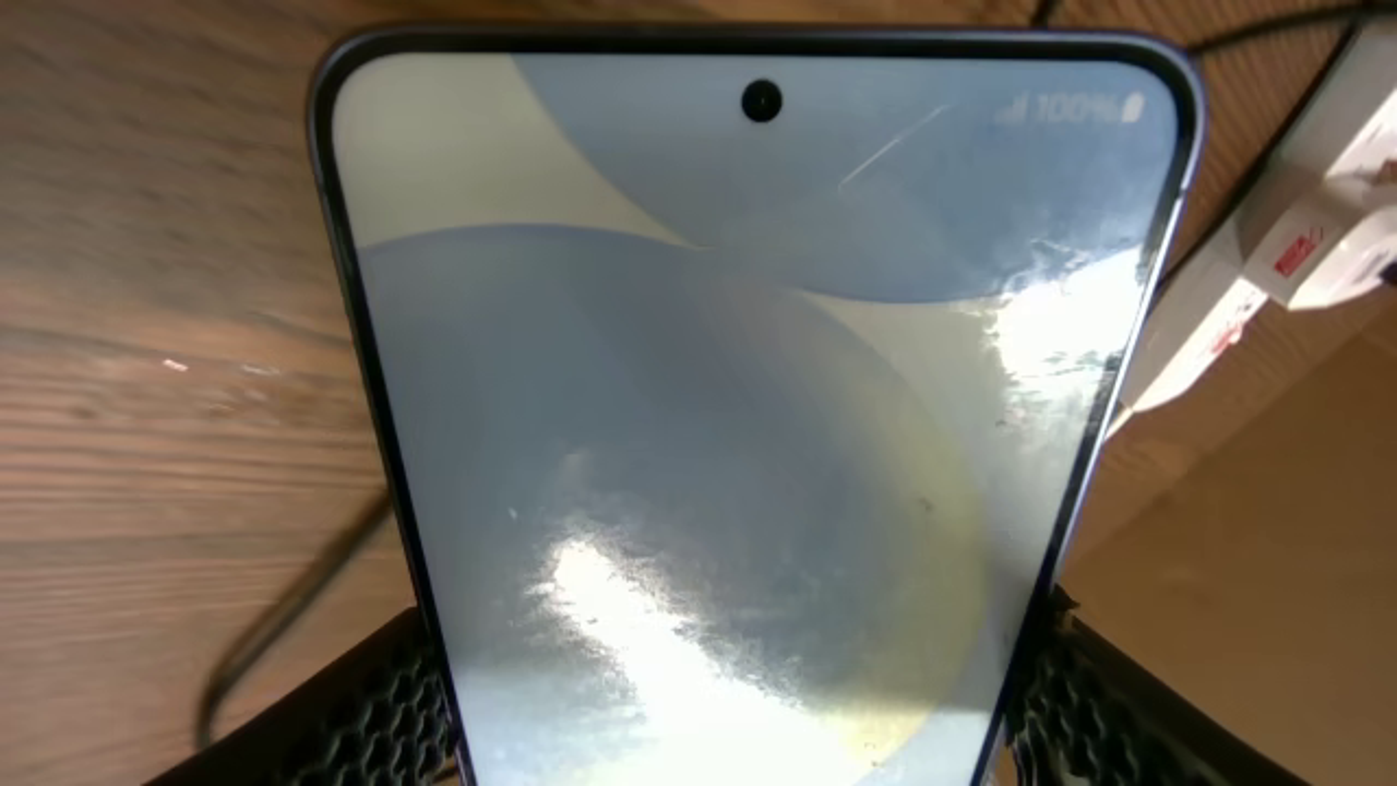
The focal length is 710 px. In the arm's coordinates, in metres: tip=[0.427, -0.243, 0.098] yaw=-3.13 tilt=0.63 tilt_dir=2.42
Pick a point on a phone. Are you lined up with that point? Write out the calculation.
Phone: pixel (749, 258)
Where the gripper would land if it went straight down: (693, 645)
Error right in the picture ≈ 0.013 m
Error up in the picture ≈ 0.052 m
Picture right, in the arm's axes = (cos(yaw), sin(yaw)) = (cos(-3.13), sin(-3.13)) = (-1.000, -0.012)
Picture up, in the arm's axes = (-sin(yaw), cos(yaw)) = (0.012, -1.000)
Move = error right × picture right + error up × picture up = 0.013 × (-1.000, -0.012) + 0.052 × (0.012, -1.000) = (-0.012, -0.052) m
Goal = tip + move = (0.427, -0.243) + (-0.012, -0.052) = (0.415, -0.295) m
Length of the move = √((-0.012)² + (-0.052)²) = 0.053 m
Lined up (within 0.02 m)? 0.053 ≥ 0.02, so no
